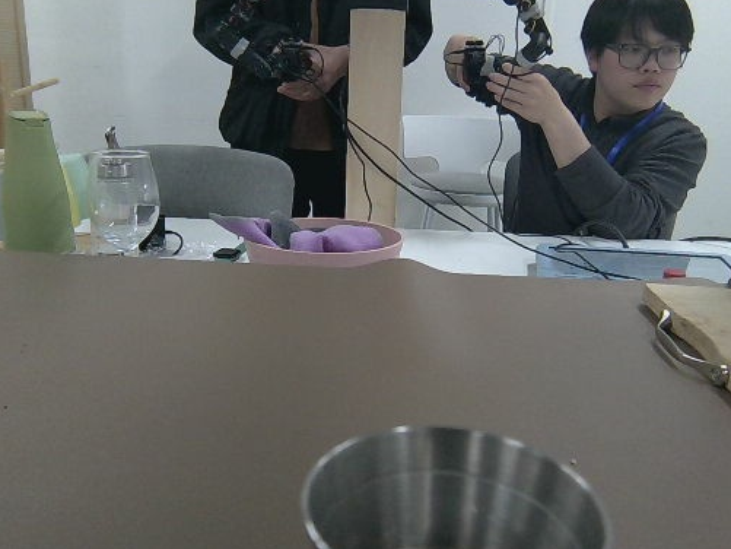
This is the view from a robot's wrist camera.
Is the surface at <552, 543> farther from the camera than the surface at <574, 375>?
no
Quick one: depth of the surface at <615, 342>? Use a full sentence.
The range from the camera to the surface at <615, 342> is 0.496 metres.
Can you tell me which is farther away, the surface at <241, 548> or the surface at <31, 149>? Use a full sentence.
Of the surface at <241, 548> and the surface at <31, 149>, the one with the larger depth is the surface at <31, 149>.
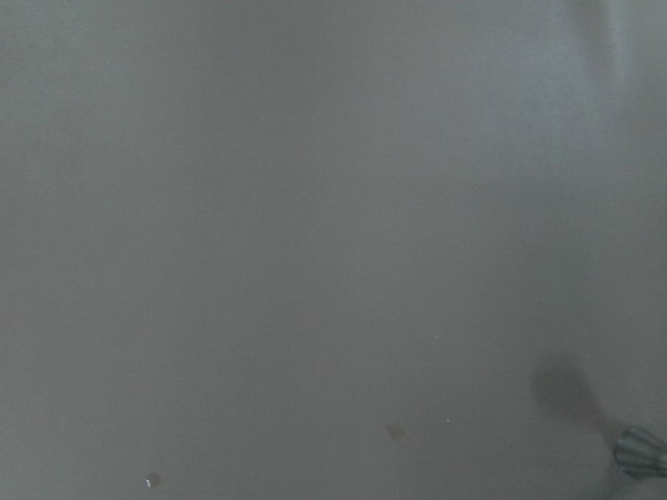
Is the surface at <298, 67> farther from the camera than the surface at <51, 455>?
yes
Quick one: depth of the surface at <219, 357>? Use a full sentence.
The range from the camera to the surface at <219, 357> is 0.395 metres.
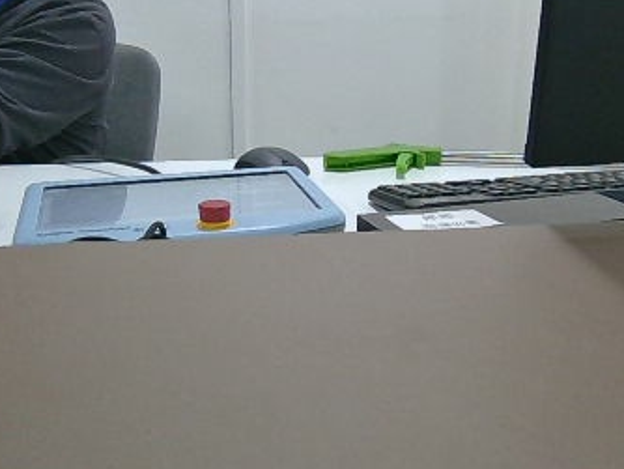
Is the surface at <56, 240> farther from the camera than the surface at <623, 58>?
yes
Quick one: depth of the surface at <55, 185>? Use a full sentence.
The range from the camera to the surface at <55, 185> is 0.915 metres.
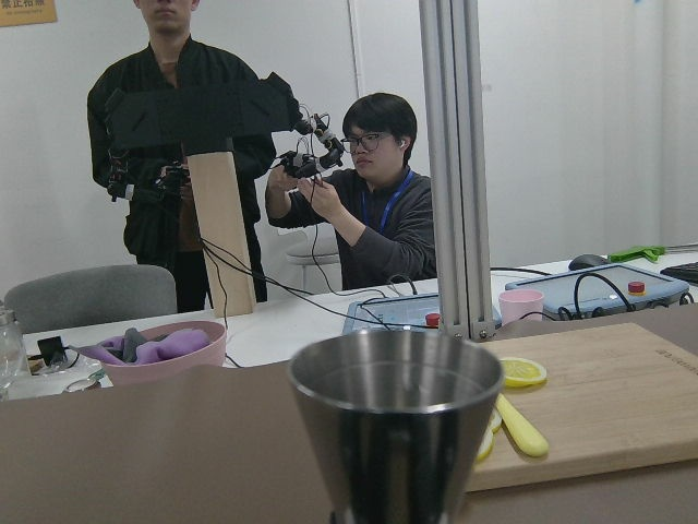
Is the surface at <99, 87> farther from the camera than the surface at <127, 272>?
yes
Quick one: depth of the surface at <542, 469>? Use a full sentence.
The range from the camera to the surface at <542, 469> is 0.377 metres.
